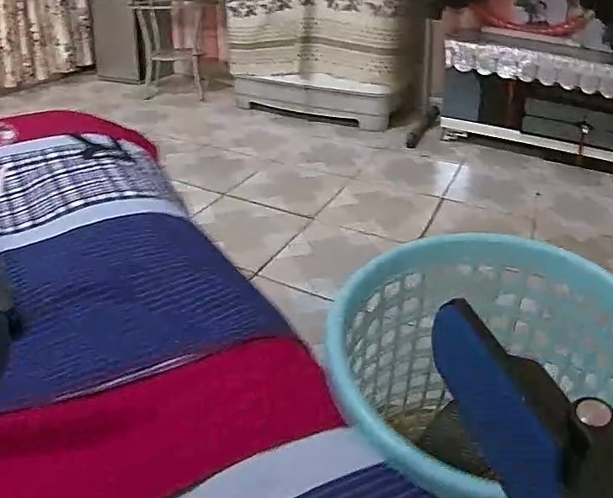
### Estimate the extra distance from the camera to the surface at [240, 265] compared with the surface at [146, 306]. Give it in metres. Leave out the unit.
0.92

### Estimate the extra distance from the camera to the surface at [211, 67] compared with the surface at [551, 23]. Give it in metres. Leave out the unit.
0.73

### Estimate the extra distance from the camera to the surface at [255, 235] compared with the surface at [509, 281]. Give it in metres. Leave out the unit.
0.95

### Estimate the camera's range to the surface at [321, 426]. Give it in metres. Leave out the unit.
0.26

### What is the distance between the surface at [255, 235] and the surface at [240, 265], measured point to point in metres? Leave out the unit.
0.15

